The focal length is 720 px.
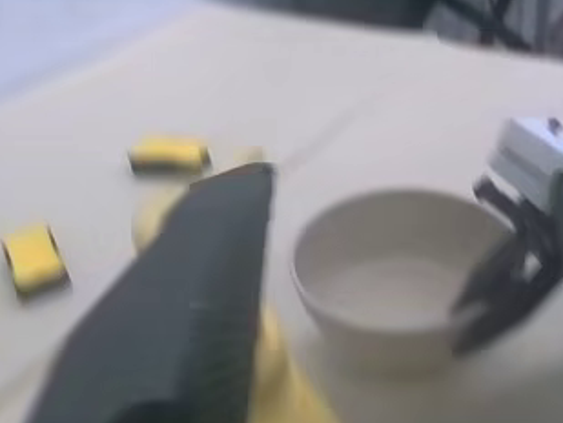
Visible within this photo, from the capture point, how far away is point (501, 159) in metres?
0.354

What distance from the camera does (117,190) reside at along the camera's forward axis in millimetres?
595

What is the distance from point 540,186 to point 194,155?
0.326 meters

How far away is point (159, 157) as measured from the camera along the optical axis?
1.974 ft

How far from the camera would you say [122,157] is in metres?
0.647

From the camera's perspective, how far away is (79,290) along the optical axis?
1.619 feet

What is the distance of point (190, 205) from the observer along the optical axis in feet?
0.297

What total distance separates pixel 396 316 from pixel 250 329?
0.348m

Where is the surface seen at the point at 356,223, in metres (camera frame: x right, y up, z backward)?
(0.046, -0.007, -0.445)

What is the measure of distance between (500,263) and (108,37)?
66.7 centimetres

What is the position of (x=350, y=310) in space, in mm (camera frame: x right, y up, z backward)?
(41, -58, -425)

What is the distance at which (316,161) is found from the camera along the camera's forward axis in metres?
0.611

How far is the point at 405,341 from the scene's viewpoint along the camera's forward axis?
0.361 metres

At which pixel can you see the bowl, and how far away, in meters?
[394, 290], 0.436 meters
